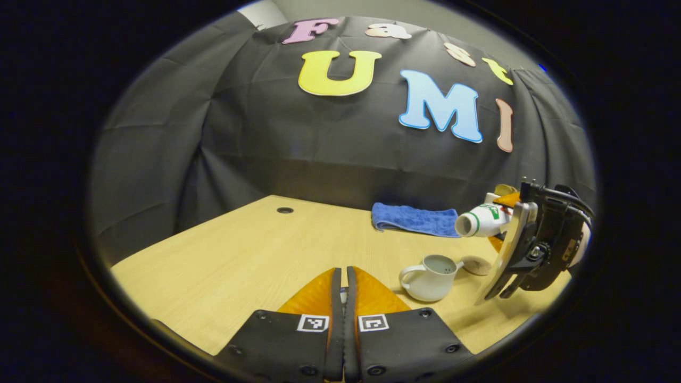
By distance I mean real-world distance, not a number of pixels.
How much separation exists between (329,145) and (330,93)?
0.251 m

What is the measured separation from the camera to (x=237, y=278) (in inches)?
8.13

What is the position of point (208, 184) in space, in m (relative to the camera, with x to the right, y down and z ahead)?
(-0.622, -0.049, 0.611)

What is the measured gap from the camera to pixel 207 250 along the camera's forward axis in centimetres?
25.1

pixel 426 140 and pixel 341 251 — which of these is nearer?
pixel 341 251

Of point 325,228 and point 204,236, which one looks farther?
point 325,228

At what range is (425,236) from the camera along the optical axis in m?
0.465

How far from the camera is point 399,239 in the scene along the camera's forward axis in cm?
44.5

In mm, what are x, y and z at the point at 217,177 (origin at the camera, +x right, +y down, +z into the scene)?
(-561, -83, 618)

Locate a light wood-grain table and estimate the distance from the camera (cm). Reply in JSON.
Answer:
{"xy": [229, 255], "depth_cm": 26.1}

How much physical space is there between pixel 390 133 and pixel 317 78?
40.9 cm

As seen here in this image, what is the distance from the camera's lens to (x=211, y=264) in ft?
0.712

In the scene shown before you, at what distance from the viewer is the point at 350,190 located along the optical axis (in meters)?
0.666

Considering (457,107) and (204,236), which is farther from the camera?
(457,107)

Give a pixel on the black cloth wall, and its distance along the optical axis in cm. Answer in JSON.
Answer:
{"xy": [298, 138], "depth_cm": 61.4}

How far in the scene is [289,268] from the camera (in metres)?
0.267

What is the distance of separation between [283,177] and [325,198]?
20.6cm

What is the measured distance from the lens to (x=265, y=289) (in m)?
0.201

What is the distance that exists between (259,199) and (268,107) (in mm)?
474
